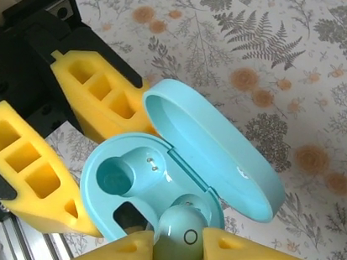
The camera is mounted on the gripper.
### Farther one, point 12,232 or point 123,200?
point 12,232

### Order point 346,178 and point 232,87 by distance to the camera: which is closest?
point 346,178

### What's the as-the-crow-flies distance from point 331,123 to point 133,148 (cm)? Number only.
38.3

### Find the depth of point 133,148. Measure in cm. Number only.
12.4

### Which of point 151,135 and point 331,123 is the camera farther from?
point 331,123

